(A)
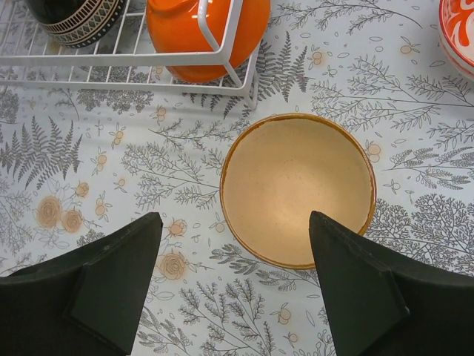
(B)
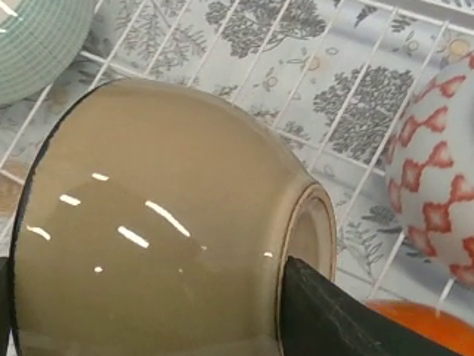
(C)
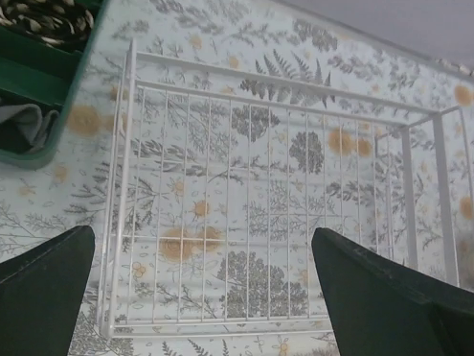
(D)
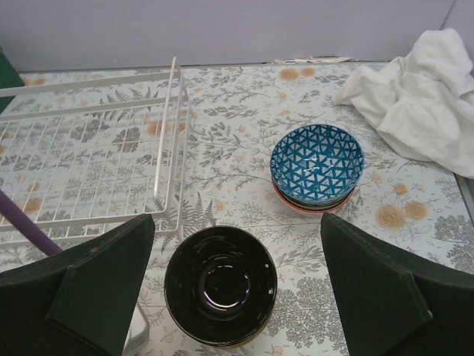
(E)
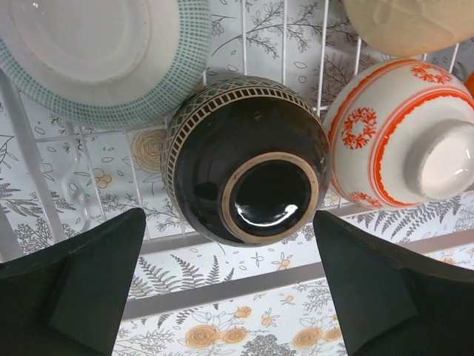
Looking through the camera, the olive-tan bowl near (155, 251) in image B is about thirteen centimetres away.
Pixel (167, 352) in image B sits thirteen centimetres from the camera.
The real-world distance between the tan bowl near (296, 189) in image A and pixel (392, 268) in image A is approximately eighteen centimetres.
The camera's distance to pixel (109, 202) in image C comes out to forty-two centimetres.
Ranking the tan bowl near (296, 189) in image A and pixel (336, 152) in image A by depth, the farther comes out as the tan bowl near (296, 189) in image A.
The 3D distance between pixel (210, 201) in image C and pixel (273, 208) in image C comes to nine centimetres.
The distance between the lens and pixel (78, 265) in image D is eight centimetres.
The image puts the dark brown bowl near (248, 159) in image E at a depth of fourteen centimetres.
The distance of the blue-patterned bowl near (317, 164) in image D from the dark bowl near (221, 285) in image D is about twenty-two centimetres.
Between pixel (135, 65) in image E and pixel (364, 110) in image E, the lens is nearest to pixel (135, 65) in image E.
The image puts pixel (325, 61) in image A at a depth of twenty-eight centimetres.
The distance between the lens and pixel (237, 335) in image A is twenty-seven centimetres.
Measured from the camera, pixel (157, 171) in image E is twenty-four centimetres away.
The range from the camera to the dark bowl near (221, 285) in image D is thirty-three centimetres.
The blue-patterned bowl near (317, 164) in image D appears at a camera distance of forty-three centimetres.
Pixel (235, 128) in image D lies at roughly fifty-five centimetres from the camera.
